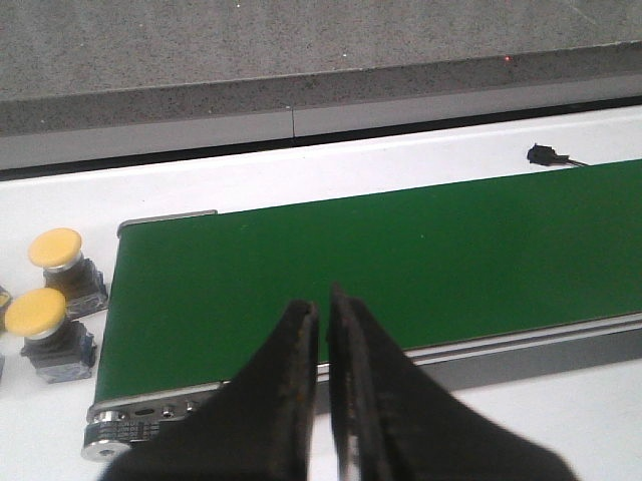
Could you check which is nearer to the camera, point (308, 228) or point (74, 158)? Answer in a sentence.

The nearer one is point (308, 228).

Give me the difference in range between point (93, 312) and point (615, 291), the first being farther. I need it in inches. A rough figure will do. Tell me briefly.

Something like 3 in.

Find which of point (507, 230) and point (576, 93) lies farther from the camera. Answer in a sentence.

The farther one is point (576, 93).

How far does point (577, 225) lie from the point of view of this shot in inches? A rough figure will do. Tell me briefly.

15 in from the camera.

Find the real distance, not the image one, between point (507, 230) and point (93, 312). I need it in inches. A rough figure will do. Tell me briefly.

Somewhere around 14 in.

